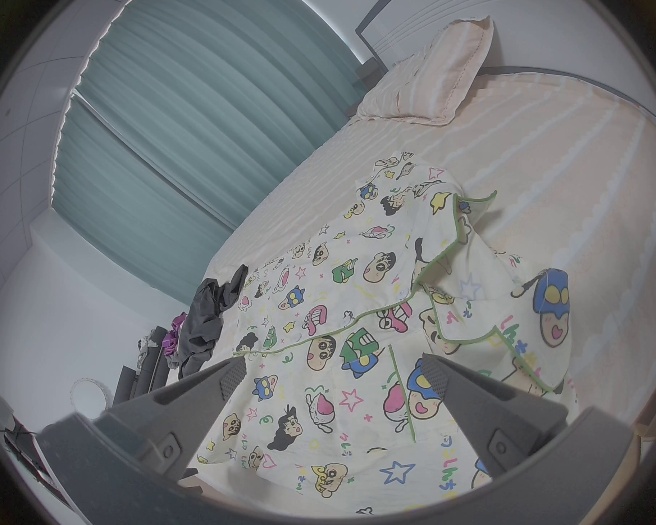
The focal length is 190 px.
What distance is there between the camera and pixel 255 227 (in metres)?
0.917

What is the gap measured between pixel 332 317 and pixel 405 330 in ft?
0.330

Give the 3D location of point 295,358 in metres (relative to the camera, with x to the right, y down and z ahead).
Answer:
(-0.046, 0.134, 0.240)

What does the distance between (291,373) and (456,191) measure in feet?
0.958

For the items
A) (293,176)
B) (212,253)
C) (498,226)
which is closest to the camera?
(498,226)

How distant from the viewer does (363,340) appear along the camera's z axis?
0.188 m

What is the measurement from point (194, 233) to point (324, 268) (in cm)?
193.6

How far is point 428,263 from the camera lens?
0.144 meters

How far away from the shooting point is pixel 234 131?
3.848 feet

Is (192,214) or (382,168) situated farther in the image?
(192,214)

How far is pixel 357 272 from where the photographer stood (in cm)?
24.5

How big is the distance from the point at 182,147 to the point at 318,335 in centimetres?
182.5

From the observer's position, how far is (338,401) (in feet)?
0.555

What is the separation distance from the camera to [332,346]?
22.7cm

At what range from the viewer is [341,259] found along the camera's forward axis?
0.293 metres

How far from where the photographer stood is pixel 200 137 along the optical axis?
3.712ft

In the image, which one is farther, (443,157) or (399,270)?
(443,157)

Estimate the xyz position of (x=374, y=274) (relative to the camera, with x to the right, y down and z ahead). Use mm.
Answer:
(57, 14, 223)

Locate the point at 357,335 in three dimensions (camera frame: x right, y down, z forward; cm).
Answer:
(3.2, 7.9, 19.3)

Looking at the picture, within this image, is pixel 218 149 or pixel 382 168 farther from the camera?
pixel 218 149

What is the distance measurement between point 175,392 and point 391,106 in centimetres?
76.2

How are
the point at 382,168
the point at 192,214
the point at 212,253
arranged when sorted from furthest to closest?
the point at 212,253, the point at 192,214, the point at 382,168

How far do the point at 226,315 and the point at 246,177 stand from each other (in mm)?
1311
